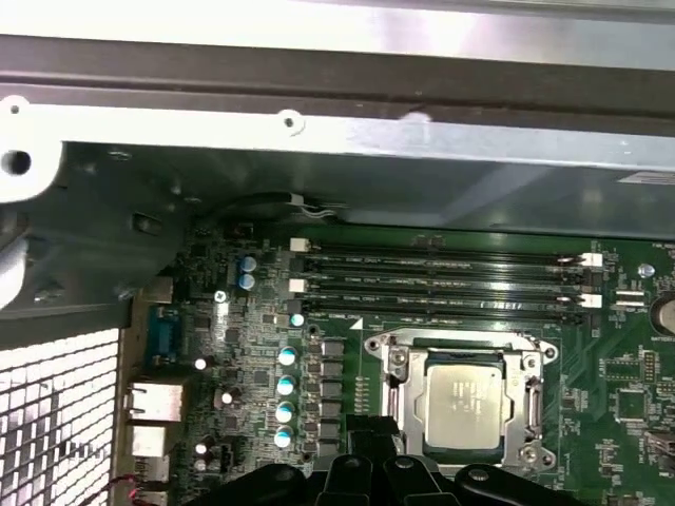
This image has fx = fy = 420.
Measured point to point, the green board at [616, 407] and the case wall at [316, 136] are 23 cm apart.
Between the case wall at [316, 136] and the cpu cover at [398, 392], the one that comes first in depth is the case wall.
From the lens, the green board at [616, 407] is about 22 cm away.
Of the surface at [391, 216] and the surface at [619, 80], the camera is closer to the surface at [619, 80].
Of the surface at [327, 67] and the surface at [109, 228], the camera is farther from the surface at [109, 228].
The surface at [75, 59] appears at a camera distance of 7 cm.
